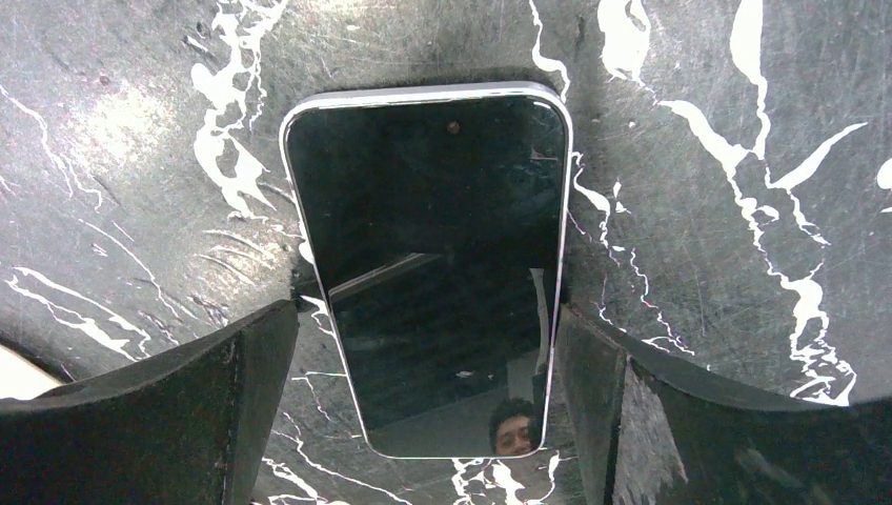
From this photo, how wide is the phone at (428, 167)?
roughly 7 cm
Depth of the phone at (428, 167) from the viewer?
Looks like 12 cm.
